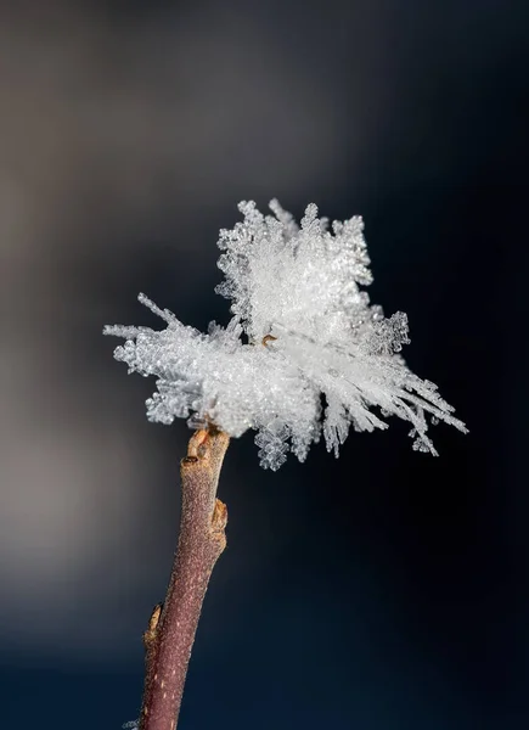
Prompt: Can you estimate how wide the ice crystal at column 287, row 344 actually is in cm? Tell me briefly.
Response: Just about 2.8 centimeters.

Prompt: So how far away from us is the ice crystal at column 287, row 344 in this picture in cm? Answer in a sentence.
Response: That's 10.4 centimeters.

